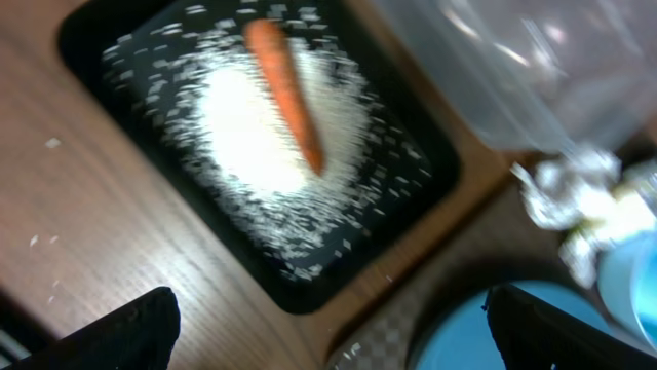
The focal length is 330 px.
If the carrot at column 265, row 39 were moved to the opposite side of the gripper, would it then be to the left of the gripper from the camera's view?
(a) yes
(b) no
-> (b) no
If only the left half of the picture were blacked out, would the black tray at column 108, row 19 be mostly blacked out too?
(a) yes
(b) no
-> (a) yes
